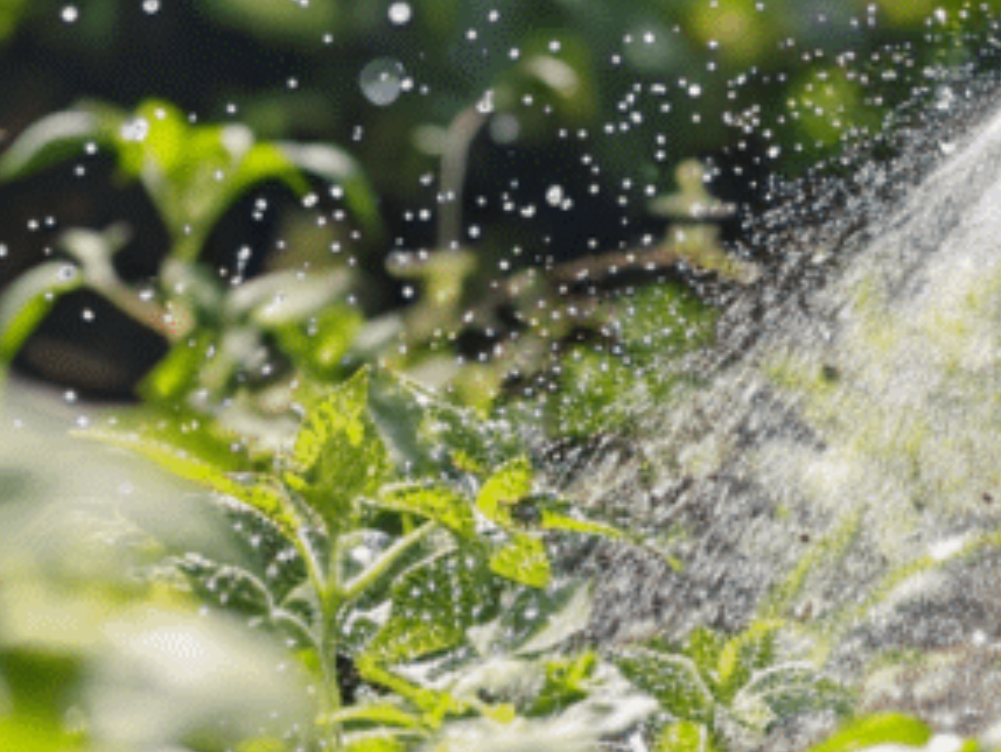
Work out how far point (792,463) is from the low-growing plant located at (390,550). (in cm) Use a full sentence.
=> The real-world distance between point (792,463) and the low-growing plant located at (390,550) is approximately 35.8 cm.
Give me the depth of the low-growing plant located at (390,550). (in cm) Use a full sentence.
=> The distance from the camera to the low-growing plant located at (390,550) comes out to 54.3 cm.
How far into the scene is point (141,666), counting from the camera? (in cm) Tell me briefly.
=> Looking through the camera, point (141,666) is about 28.6 cm away.
